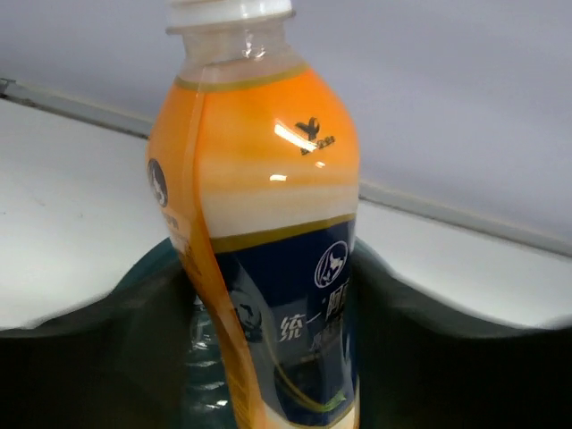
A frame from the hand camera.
Can you tell me the distance from the gripper's fingers to the orange bottle at (253, 151)?
Options: 0.6 inches | 2.7 inches | 1.3 inches
2.7 inches
